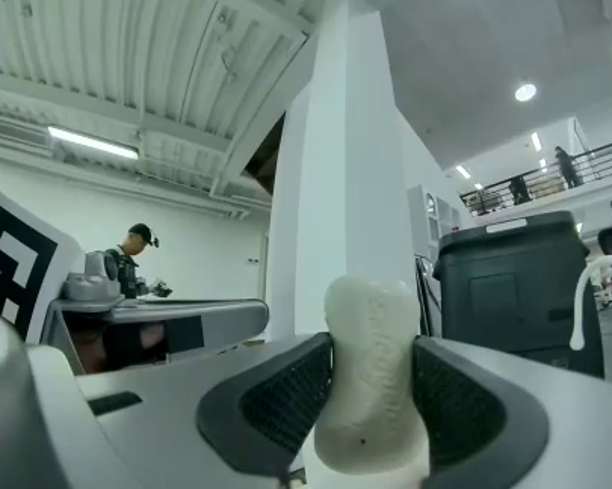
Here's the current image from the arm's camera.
Q: Camera distance of point (179, 88)? Round it.
A: 1.7 m.
Q: Is it the case that point (228, 95) is closer to the camera than point (198, 118)?
A: yes
Q: How far is point (198, 118) to point (529, 331)? Round it.
A: I'd say 2.9 m.
Q: point (227, 88) vs point (529, 331), which is further away
A: Point (227, 88) sits farther back.
Q: Please compare point (407, 242) and point (262, 116) and say which is nearer to the camera.
A: Point (407, 242), I think.
